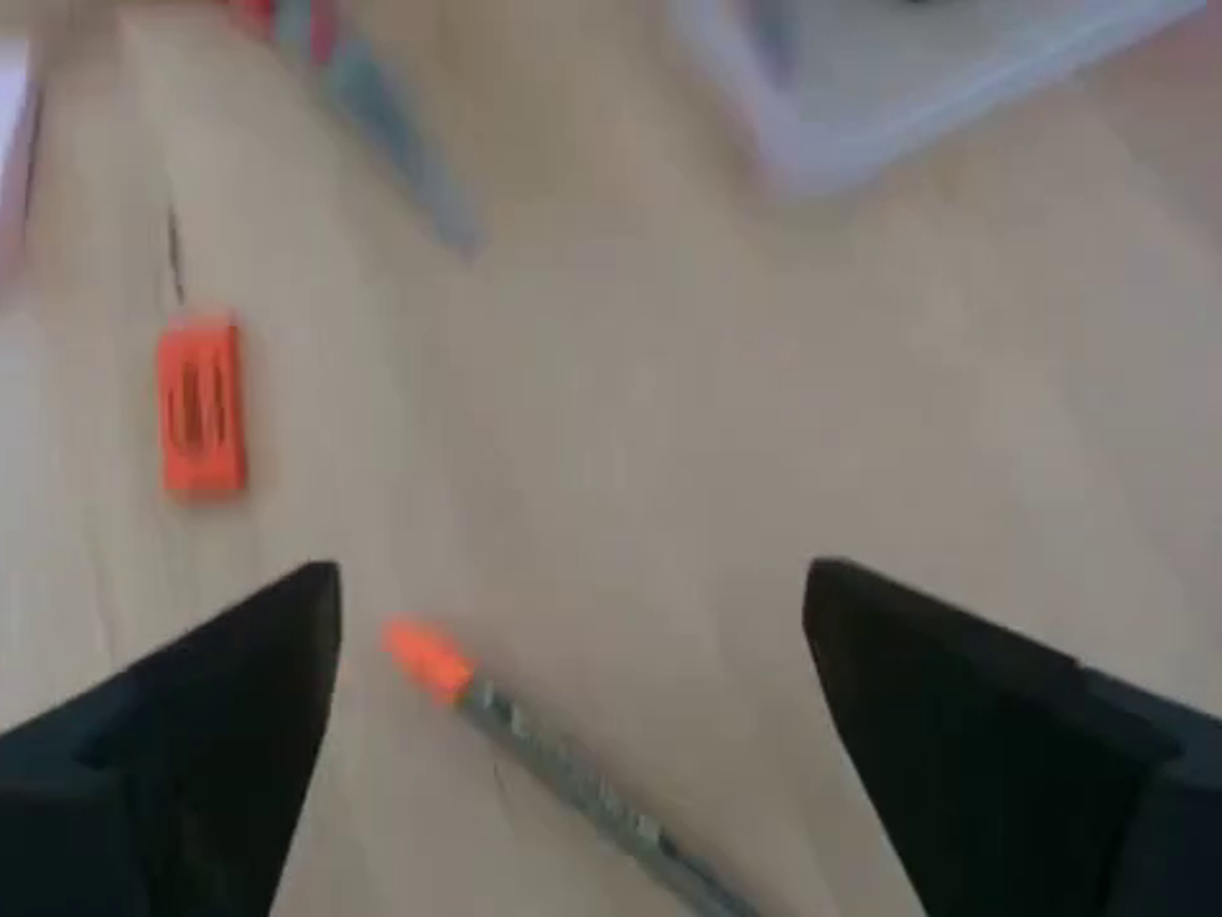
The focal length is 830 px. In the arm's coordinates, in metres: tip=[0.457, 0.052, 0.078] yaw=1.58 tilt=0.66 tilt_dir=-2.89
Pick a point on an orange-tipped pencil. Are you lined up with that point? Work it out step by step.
Orange-tipped pencil: at (528, 729)
Going straight down, the gripper lands at: (630, 644)
Offset right in the image ~ -0.024 m
Offset up in the image ~ -0.020 m
Image right, in the arm's axes = (cos(yaw), sin(yaw)) = (cos(1.58), sin(1.58)) = (-0.009, 1.000)
Image up, in the arm's axes = (-sin(yaw), cos(yaw)) = (-1.000, -0.009)
Move = offset right * image right + offset up * image up = -0.024 * (-0.009, 1.000) + (-0.020) * (-1.000, -0.009) = (0.020, -0.024) m
New position = tip + move = (0.457, 0.052) + (0.020, -0.024) = (0.477, 0.028) m
Length of the move = sqrt(0.020**2 + (-0.024)**2) = 0.031 m
Lined up (within 0.02 m)? 0.031 >= 0.02, so no
